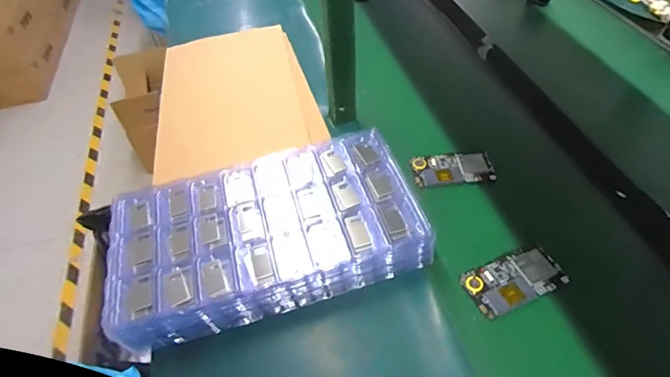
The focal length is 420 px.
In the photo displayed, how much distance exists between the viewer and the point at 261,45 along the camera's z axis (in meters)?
0.90

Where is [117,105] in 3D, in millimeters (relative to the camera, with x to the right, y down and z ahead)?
(-813, -312, 1578)

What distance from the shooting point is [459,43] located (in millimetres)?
897

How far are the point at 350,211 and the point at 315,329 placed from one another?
0.15m

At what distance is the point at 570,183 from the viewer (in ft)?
2.02

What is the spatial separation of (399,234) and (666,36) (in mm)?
754

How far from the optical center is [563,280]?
1.739 feet

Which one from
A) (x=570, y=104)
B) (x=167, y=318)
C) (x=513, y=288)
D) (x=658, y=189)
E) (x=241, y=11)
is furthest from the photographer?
(x=241, y=11)

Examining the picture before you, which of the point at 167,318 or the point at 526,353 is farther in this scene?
the point at 526,353

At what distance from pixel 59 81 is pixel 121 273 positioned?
7.521ft

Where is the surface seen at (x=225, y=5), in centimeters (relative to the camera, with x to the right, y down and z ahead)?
(-29.9, -49.8, 114.8)

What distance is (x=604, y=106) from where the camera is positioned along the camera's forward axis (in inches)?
34.80

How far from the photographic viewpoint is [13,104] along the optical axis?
7.240 ft

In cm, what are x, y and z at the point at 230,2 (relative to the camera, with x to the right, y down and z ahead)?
(-28.4, -50.6, 114.4)

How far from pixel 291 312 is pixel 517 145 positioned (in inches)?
17.08

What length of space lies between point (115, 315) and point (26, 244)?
1.37 metres

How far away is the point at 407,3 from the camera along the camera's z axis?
40.02 inches

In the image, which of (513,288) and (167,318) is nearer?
(167,318)

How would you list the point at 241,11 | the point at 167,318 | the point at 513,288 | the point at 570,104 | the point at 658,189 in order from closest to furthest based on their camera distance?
1. the point at 167,318
2. the point at 513,288
3. the point at 658,189
4. the point at 570,104
5. the point at 241,11

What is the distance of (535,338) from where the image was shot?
1.932ft

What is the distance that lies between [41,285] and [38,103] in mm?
1307

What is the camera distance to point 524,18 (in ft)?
3.22

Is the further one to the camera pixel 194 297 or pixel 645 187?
pixel 645 187
